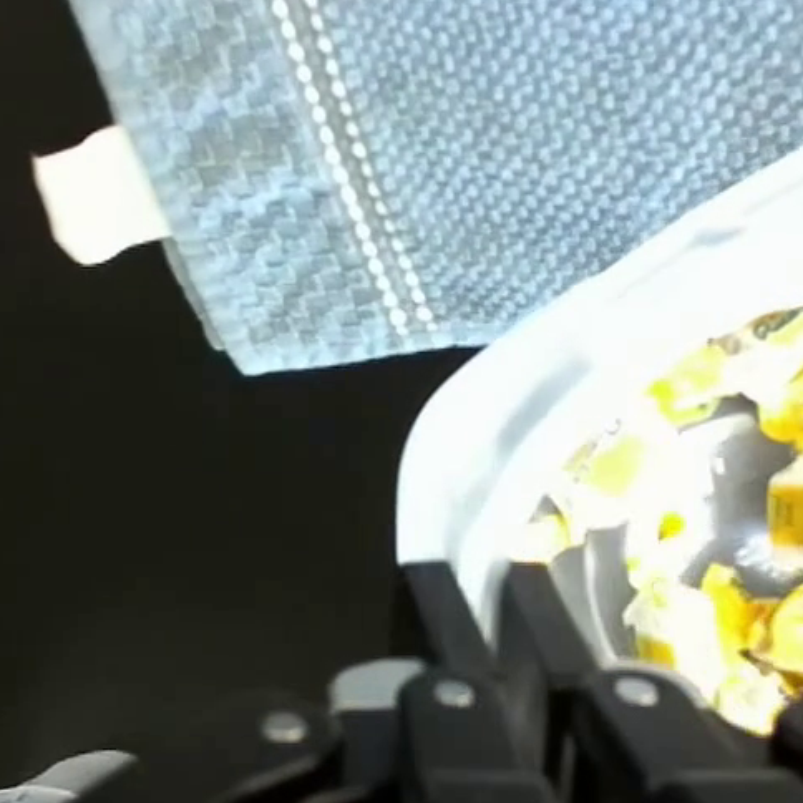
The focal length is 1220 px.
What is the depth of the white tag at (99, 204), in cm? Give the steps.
Physical size ≈ 3.3 cm
Opposite edges: (75, 148), (120, 253)
Size in the image = √((120 − 75)² + (253 − 148)²) = 114 px
Distance from the camera = focal length × physical size / size in the image = 1220 × 3.3 / 114 = 35.3 cm
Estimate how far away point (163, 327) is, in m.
0.390
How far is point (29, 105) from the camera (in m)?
0.357
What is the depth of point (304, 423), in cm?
39.3
